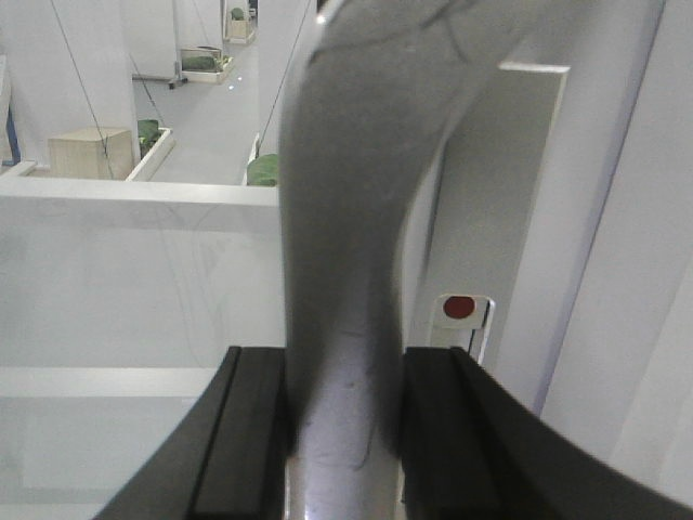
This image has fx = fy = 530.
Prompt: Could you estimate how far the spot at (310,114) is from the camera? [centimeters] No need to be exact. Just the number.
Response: 7

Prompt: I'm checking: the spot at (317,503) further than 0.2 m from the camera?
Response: No.

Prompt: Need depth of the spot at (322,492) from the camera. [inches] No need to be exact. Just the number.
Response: 4

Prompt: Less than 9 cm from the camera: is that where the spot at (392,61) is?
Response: Yes.

